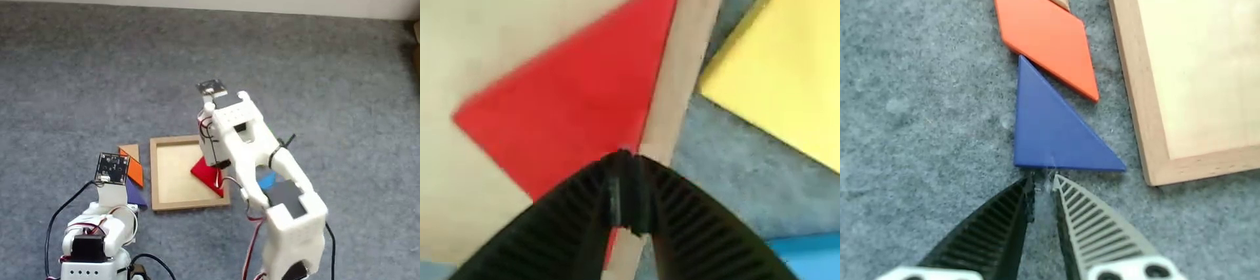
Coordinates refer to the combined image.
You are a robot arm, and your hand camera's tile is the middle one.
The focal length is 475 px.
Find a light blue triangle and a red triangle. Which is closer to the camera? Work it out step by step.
Light blue triangle: at (830, 261), depth ≈ 14.8 cm
Red triangle: at (576, 97), depth ≈ 12.0 cm
Comparison: 12.0 < 14.8
Closer to the camera: red triangle
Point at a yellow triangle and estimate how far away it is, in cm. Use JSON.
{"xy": [830, 35], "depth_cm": 10.9}
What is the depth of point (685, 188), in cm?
10.6
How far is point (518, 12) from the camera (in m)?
0.12
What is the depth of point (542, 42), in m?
0.12
